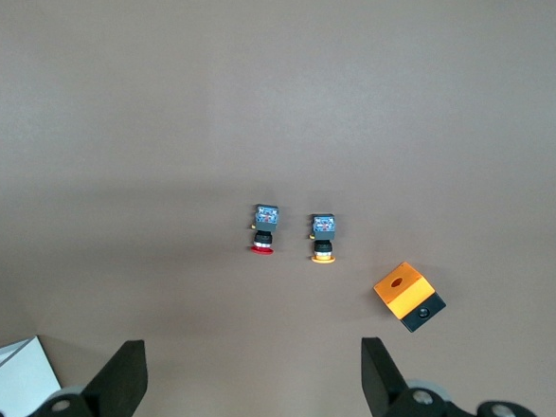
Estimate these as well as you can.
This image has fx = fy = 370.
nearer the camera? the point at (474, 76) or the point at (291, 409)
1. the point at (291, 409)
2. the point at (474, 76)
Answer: 2
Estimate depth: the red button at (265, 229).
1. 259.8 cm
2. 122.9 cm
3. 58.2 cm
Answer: 3
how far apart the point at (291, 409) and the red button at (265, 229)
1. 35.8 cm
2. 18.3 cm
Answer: 1
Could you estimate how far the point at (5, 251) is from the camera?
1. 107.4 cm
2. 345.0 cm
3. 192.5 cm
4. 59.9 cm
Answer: 4
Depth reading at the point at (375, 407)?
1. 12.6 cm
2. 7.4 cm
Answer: 1
